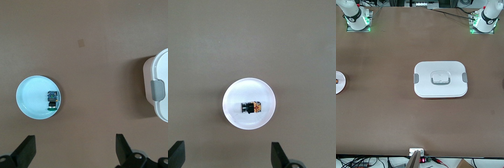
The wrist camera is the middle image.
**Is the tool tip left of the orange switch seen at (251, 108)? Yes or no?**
Yes

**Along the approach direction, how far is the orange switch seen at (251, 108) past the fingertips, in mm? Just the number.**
333

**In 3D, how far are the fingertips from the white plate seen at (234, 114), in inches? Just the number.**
14.3

